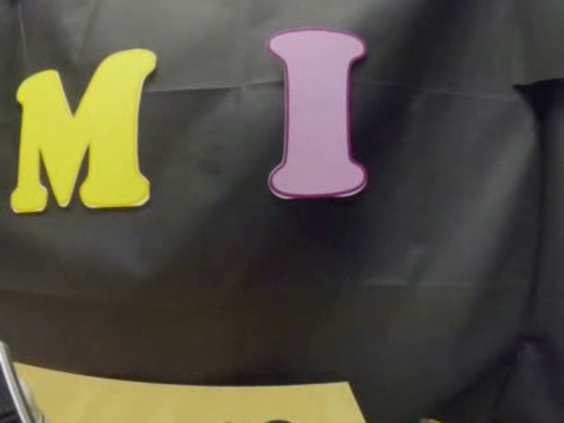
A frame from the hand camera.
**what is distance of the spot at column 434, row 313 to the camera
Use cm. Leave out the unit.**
71.8

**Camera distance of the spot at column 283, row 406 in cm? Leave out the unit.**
63.0

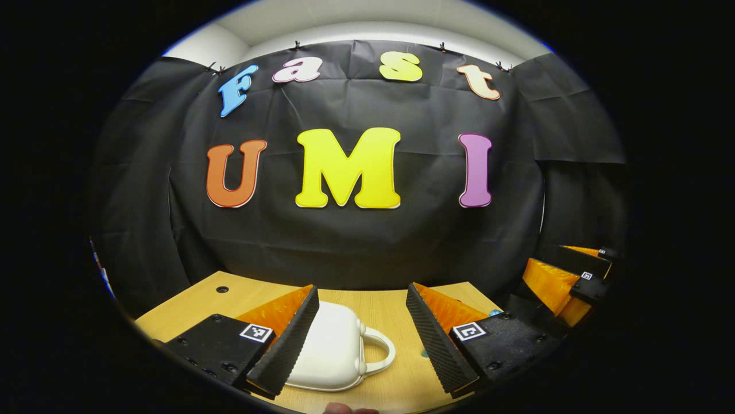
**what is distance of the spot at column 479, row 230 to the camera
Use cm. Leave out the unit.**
61.0

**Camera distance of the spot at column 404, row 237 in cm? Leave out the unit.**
60.0

